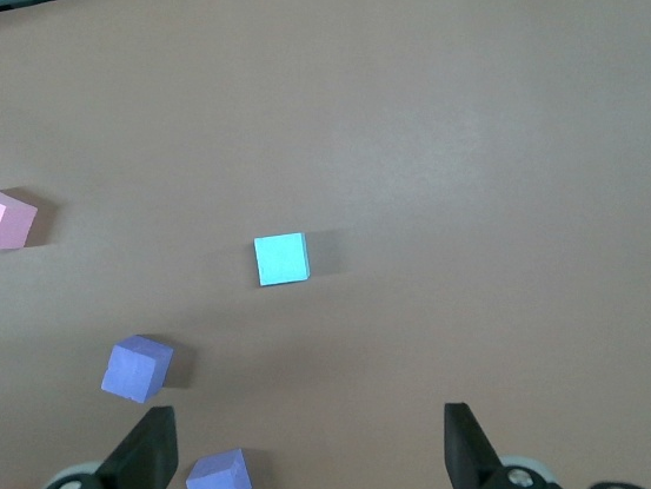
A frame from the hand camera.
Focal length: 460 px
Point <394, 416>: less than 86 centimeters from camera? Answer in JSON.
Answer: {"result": true}
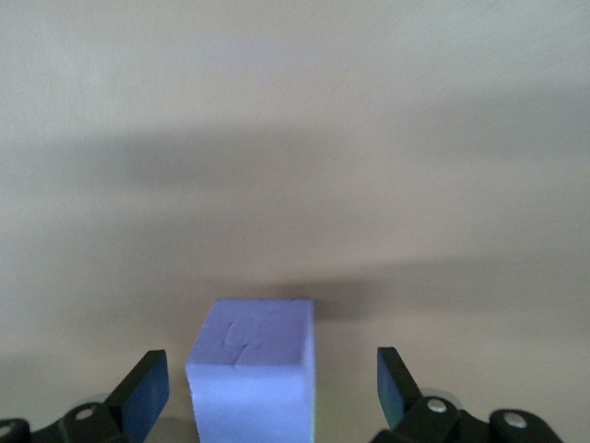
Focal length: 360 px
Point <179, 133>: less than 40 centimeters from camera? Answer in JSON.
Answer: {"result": true}
